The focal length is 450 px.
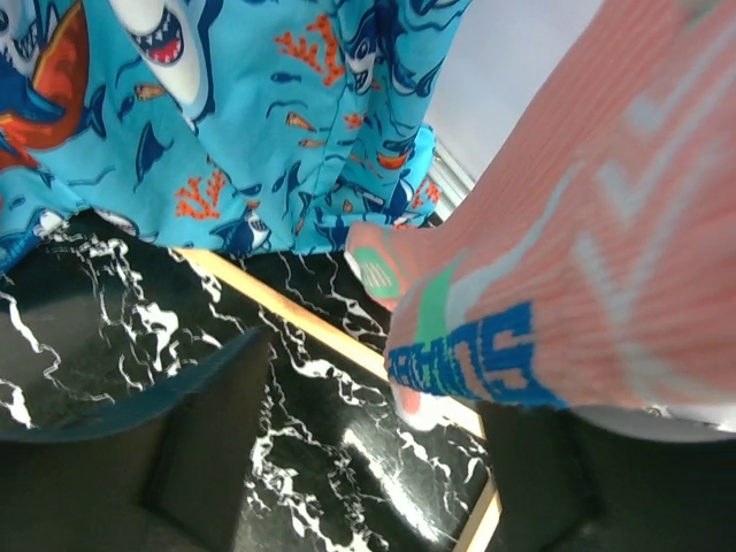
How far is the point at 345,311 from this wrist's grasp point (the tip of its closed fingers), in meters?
0.25

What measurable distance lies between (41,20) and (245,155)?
0.10 meters

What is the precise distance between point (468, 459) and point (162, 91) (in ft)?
0.73

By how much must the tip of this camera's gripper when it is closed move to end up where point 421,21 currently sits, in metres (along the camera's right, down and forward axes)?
(0.021, -0.120, 0.024)

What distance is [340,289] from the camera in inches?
15.98

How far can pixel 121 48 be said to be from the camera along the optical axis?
19.0 cm

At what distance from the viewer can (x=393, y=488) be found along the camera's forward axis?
0.38 metres

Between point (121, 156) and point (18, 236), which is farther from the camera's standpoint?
point (18, 236)

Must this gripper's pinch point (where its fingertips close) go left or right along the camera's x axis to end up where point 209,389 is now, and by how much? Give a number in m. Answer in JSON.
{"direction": "left", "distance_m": 0.033}

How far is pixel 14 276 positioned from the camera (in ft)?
1.25

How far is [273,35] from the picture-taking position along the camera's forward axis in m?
0.18

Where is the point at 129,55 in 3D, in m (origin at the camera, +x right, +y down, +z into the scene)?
(-0.106, -0.098, 0.194)

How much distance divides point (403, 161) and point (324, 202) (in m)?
0.08

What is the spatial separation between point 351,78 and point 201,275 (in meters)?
0.25

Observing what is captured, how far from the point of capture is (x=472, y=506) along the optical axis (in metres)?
0.10

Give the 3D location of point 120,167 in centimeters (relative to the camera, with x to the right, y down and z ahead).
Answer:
(-13.5, -6.1, 23.9)

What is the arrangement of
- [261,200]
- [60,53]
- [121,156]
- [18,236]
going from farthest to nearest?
[18,236]
[261,200]
[121,156]
[60,53]

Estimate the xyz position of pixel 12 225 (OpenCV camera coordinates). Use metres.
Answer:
(-0.287, -0.044, 0.355)

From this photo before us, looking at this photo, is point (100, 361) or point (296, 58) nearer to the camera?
point (296, 58)

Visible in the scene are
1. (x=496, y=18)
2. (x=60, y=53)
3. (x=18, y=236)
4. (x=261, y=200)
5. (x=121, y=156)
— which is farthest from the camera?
(x=18, y=236)

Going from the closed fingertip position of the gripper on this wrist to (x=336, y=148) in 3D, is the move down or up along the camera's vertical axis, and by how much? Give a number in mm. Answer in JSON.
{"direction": "up", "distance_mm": 100}

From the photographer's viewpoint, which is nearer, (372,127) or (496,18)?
(372,127)

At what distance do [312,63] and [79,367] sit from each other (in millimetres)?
325

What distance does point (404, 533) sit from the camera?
0.37 metres

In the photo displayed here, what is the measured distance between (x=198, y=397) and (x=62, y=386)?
0.36 metres

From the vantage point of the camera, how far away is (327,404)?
385 mm

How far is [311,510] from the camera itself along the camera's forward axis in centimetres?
36.7
